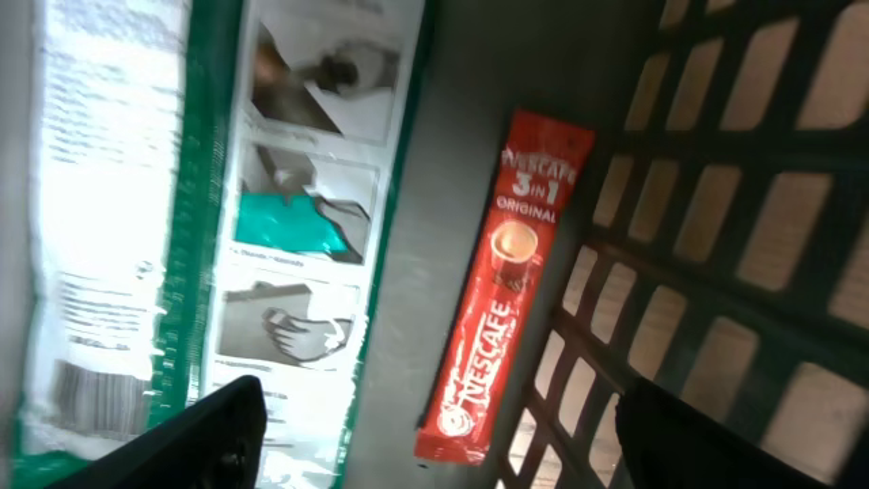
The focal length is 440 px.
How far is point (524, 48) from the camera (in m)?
0.173
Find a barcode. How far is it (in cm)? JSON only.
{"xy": [101, 400], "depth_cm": 18.3}
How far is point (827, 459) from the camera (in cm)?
8.2
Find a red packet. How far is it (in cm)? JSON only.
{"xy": [545, 155], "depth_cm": 17.7}
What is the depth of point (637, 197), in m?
0.152
